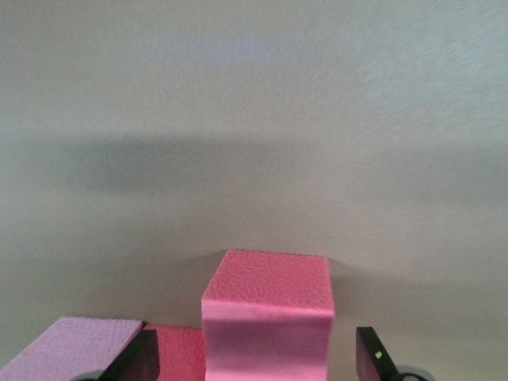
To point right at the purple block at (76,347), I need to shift 4.4 inches to the left and 1.0 inches down.
